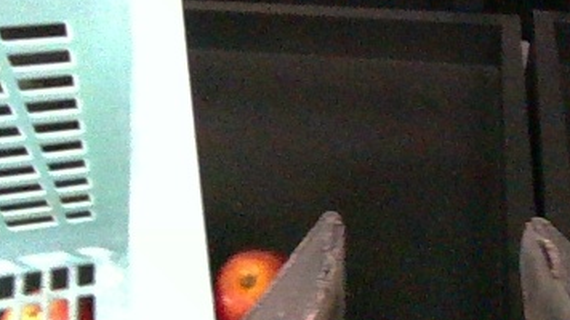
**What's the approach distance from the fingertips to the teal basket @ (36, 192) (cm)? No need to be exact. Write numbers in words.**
eighteen centimetres

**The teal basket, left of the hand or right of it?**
left

